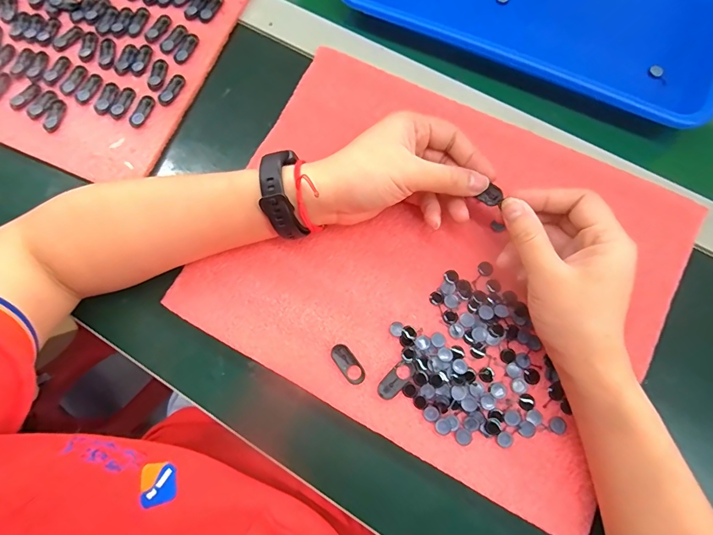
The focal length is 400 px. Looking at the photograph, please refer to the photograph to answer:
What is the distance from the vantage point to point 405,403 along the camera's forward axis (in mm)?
286

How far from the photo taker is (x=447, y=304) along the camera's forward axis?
0.30m

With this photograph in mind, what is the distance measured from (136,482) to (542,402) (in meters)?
0.27

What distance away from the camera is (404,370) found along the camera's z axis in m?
0.29

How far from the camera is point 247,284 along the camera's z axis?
31.3 centimetres

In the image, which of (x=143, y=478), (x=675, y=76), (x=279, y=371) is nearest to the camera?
(x=143, y=478)

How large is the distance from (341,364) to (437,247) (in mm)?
116

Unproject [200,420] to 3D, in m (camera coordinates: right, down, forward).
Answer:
(-0.184, 0.181, 0.470)

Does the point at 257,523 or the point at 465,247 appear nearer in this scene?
the point at 257,523

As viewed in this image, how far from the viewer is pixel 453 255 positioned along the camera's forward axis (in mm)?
309

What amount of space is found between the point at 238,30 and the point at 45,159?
8.26 inches

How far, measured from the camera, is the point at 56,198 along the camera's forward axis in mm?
277

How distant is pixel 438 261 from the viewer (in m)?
0.31

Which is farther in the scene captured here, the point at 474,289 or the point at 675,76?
the point at 675,76

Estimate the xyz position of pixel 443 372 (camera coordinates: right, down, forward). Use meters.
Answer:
(0.062, 0.076, 0.286)

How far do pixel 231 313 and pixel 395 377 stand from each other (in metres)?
0.13

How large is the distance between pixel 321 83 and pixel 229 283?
19.1 centimetres

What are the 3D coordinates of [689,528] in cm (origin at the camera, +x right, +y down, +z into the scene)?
(18.0, 14.1, 21.6)

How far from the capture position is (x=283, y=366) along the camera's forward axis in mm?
295

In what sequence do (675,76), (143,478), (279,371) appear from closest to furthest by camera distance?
1. (143,478)
2. (279,371)
3. (675,76)

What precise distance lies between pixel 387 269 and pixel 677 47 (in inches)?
13.16

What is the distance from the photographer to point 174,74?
1.191 ft

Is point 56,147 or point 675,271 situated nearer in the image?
point 675,271
